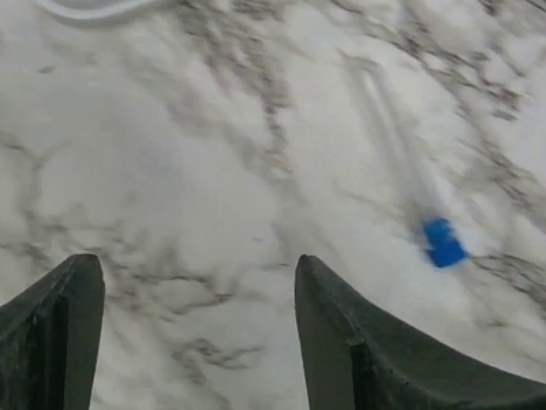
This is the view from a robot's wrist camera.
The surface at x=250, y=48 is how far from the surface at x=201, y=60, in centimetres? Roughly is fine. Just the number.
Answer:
2
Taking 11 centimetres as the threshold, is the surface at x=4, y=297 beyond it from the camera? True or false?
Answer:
True
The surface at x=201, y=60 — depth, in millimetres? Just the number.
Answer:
237
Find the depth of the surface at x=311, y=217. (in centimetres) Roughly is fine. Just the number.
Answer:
24
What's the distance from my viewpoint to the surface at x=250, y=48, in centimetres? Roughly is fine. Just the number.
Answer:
24
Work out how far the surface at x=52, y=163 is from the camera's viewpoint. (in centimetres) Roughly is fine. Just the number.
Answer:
24
